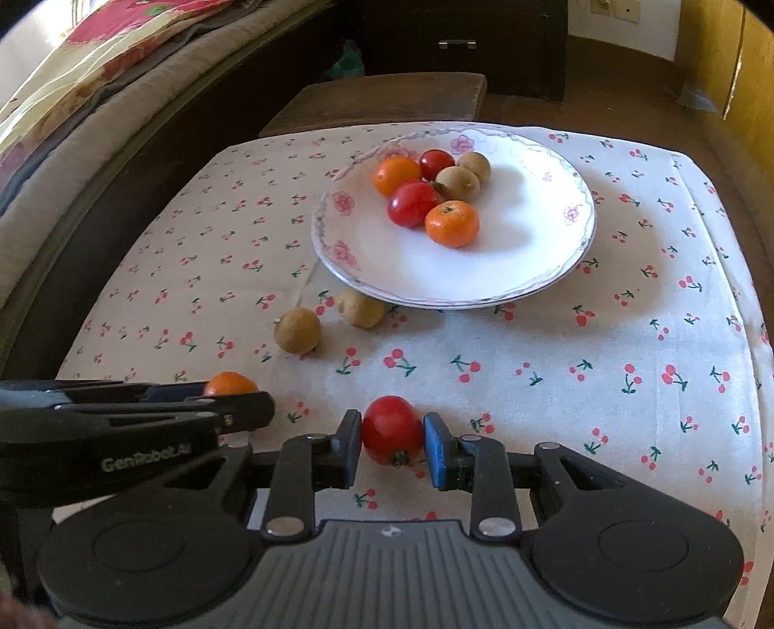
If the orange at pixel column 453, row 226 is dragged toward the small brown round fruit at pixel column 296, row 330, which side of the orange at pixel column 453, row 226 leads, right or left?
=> left
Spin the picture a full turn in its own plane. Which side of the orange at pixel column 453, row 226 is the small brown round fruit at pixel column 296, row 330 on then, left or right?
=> left
